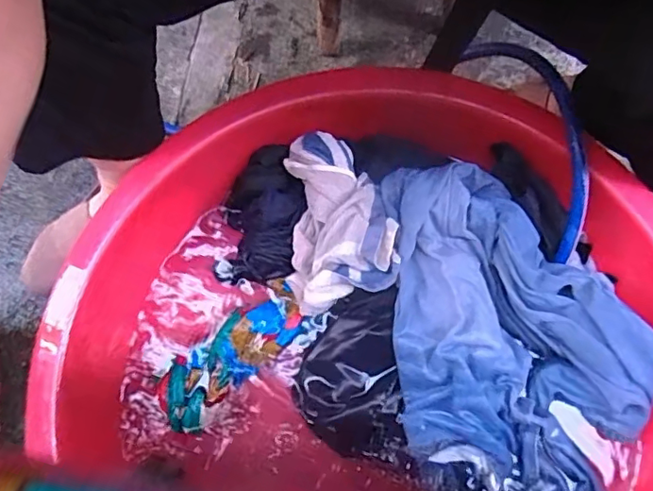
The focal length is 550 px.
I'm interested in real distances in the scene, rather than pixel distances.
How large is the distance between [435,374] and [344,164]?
24.4 cm

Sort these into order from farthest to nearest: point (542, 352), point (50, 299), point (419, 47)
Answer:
1. point (419, 47)
2. point (542, 352)
3. point (50, 299)

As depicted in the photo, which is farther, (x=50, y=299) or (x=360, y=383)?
(x=360, y=383)

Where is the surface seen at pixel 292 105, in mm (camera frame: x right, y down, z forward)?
(-38, -156, 607)

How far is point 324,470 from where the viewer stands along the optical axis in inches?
23.88

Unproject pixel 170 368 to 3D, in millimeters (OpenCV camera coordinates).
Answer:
(-182, 144, 637)

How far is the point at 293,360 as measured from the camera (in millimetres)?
635

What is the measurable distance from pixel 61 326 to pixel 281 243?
9.60 inches

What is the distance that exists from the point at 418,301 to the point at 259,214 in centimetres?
20.8

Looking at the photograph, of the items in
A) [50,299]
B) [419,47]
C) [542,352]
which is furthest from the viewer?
[419,47]

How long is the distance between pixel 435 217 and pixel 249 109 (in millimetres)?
233

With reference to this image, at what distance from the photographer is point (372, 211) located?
59.2 cm

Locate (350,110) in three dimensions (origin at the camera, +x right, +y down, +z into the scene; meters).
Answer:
(0.028, -0.155, 0.627)

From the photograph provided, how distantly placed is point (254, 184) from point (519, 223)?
29.5 centimetres

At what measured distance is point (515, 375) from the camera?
0.56 metres

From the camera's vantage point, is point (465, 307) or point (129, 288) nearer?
point (465, 307)

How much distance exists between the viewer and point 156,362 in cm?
64.7

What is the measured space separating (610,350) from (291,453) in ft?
1.17

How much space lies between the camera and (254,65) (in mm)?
773

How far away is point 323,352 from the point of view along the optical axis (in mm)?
615

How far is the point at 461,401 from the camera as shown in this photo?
0.57 m

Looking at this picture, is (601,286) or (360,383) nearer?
(601,286)

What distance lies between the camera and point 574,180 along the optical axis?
1.803 ft
